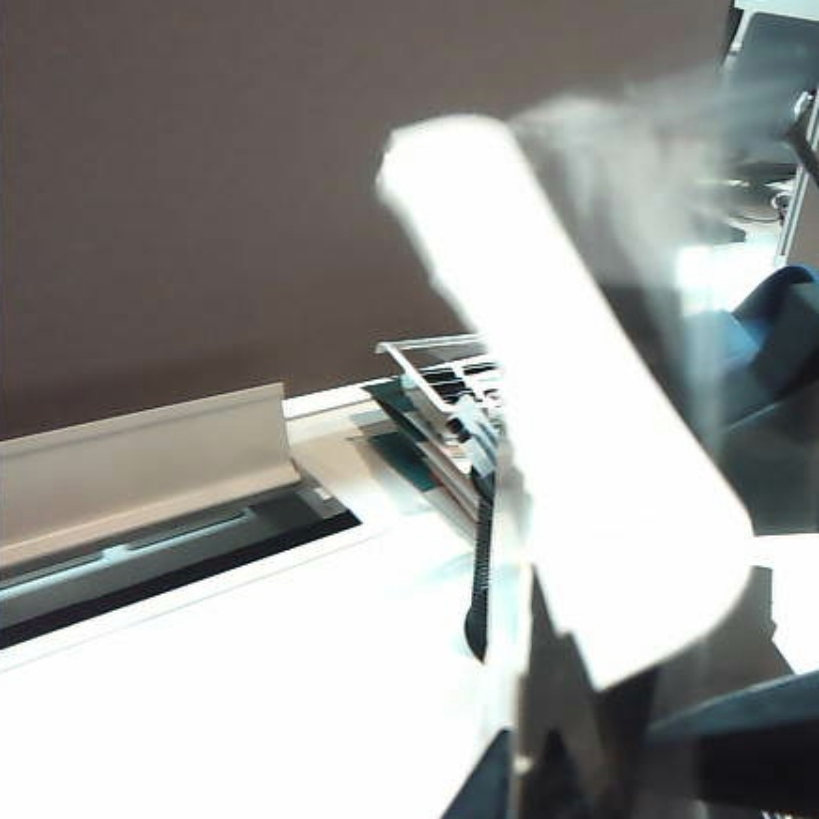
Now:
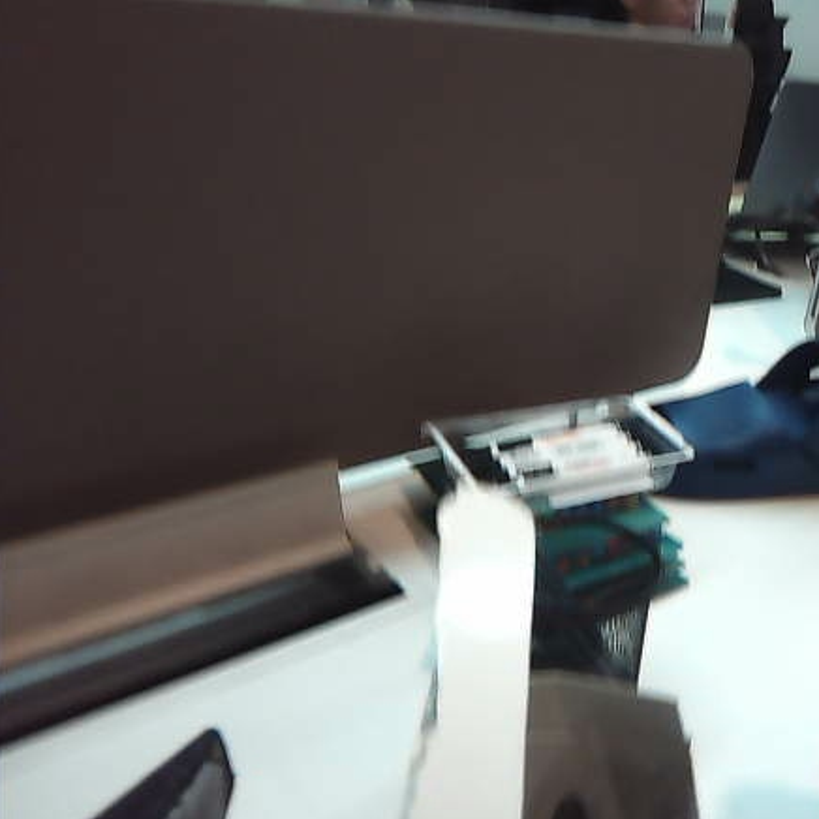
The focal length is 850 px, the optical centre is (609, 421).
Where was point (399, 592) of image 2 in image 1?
[355, 523]
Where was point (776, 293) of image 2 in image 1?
[742, 238]
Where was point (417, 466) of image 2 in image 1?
[370, 389]
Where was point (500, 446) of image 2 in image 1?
[465, 370]
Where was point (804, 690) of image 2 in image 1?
[795, 618]
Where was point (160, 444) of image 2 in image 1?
[77, 355]
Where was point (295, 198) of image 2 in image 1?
[229, 74]
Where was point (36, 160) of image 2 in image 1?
out of view
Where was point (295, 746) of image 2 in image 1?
[237, 683]
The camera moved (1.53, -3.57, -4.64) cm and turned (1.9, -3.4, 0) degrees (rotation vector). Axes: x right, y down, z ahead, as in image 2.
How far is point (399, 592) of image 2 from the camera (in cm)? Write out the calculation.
In image 1: (355, 523)
Lens distortion: small
With the camera's turn undone = (355, 523) rotated by (-1.9, 3.4, 0) degrees = (408, 550)
Shift in y = 550 − 592 = -42 px
Pixels from centre = 550 − 421 = 129 px
Depth = (focal length × move down − pixels from centre × move ahead) ÷ shift = (850 × (-3.57) − 129 × (-4.64)) ÷ (-42) = (-3034.5 − (-598.56)) ÷ (-42) = -2435.94 ÷ (-42) = 58.0 cm
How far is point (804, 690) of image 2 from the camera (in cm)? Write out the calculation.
In image 1: (795, 618)
Lens distortion: small
With the camera's turn undone = (795, 618) rotated by (-1.9, 3.4, 0) degrees = (850, 651)
Shift in x = 850 − 804 = 46 px
Pixels from centre = 850 − 609 = 241 px
Depth = (focal length × move right − pixels from centre × move ahead) ÷ shift = (850 × 1.53 − 241 × (-4.64)) ÷ 46 = (1300.5 − (-1118.24)) ÷ 46 = 2418.74 ÷ 46 = 52.6 cm
